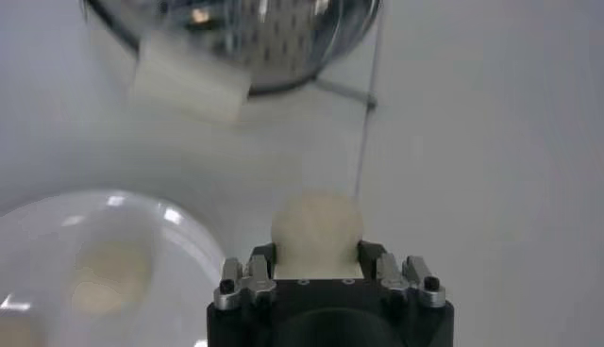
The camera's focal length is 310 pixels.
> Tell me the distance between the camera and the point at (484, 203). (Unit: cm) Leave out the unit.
72.5
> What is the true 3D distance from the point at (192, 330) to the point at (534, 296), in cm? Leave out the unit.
85.3
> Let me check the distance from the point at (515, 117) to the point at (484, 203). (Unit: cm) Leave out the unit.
28.8
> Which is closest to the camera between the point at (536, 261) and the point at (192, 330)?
point at (192, 330)
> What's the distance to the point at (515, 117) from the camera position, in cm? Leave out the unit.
83.1
